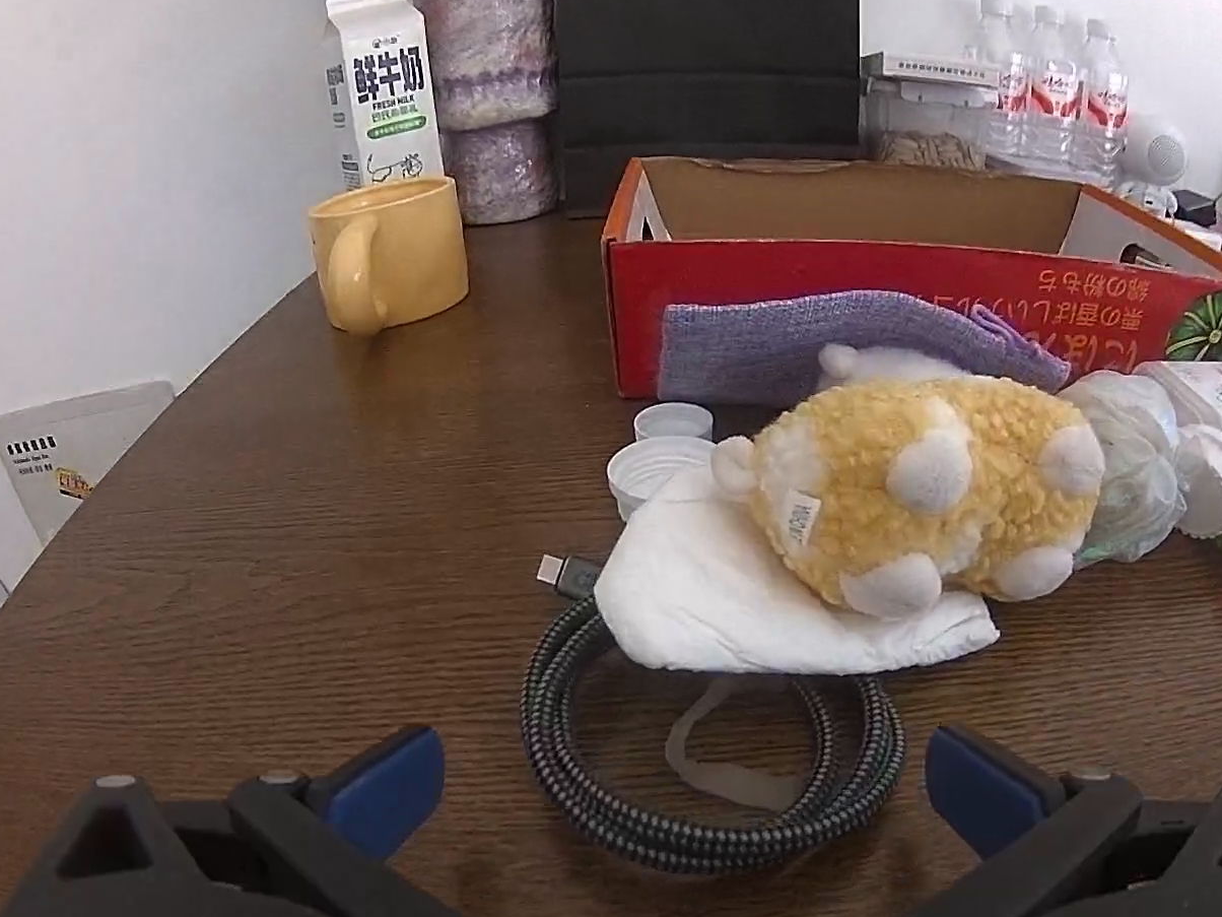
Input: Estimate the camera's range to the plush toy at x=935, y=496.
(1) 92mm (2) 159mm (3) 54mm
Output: (2) 159mm
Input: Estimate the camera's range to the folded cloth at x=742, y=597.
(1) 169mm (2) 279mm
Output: (1) 169mm
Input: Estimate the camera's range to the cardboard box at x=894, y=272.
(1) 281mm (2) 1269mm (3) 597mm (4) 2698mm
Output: (1) 281mm
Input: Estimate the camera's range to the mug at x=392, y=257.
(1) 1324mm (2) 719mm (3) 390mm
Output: (3) 390mm
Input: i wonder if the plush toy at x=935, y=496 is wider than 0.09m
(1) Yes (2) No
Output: (2) No
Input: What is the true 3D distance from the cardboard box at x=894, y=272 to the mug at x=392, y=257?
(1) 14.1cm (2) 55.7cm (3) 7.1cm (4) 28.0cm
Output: (4) 28.0cm
